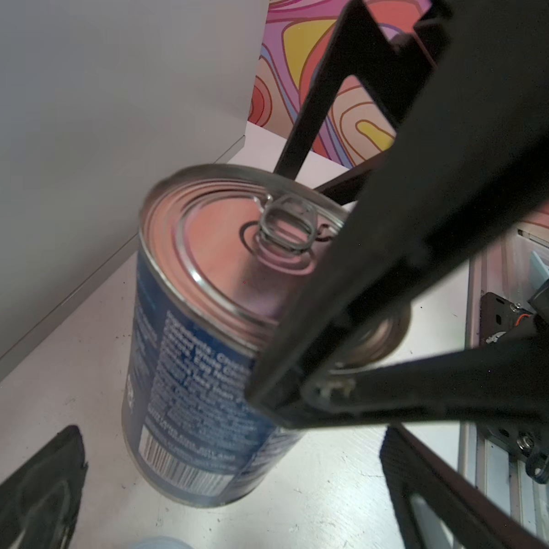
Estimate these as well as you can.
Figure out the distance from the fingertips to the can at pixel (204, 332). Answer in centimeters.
It measures 4.5cm.
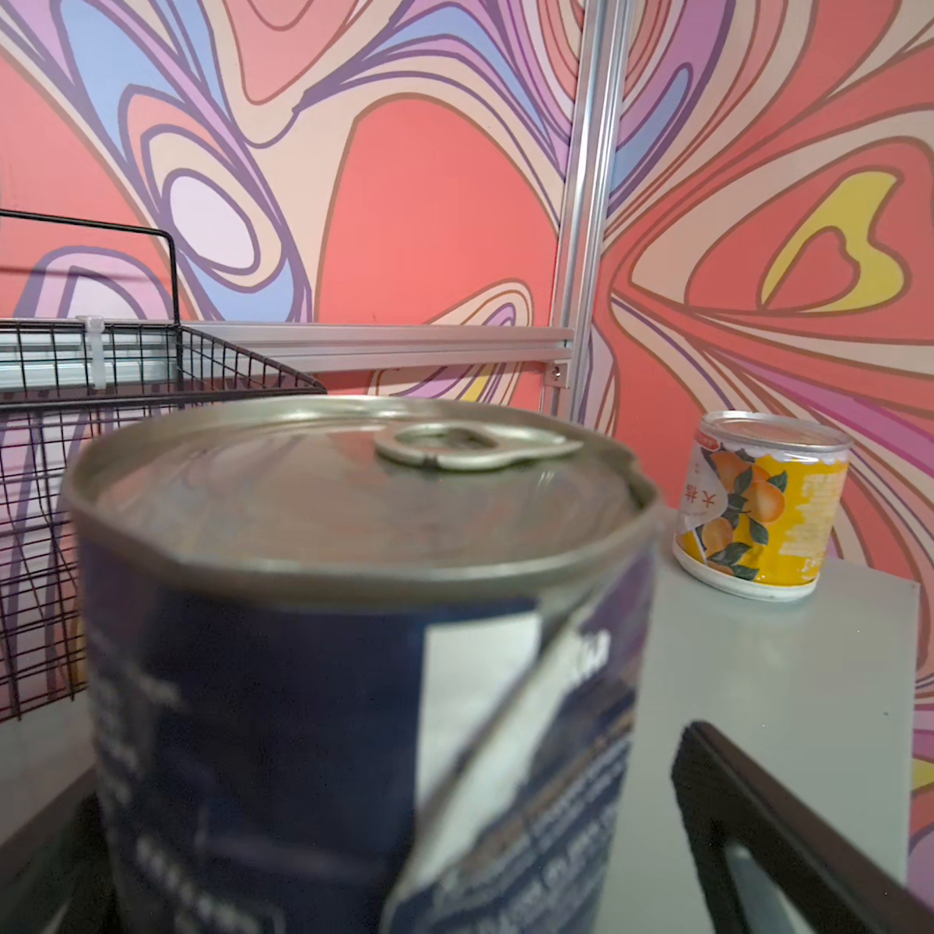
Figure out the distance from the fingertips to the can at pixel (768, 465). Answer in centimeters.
It measures 22.0cm.
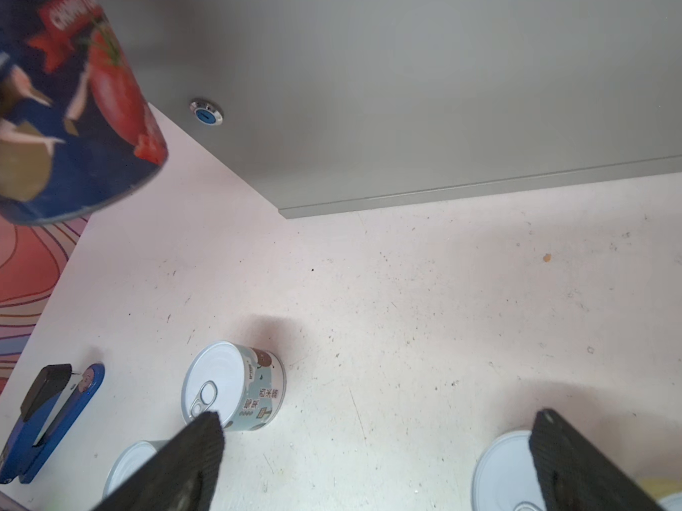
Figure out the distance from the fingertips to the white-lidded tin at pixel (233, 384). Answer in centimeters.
It measures 25.5cm.
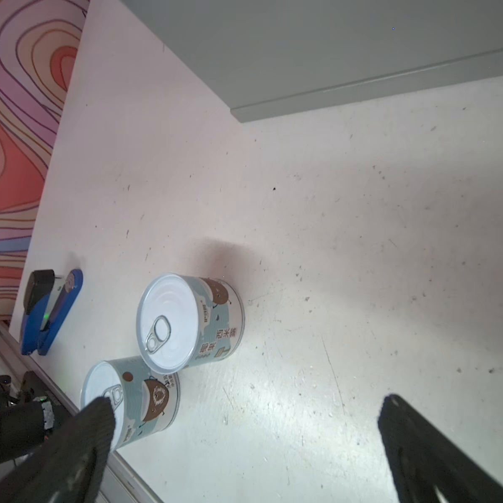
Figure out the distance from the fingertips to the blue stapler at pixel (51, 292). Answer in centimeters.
It measures 42.7cm.
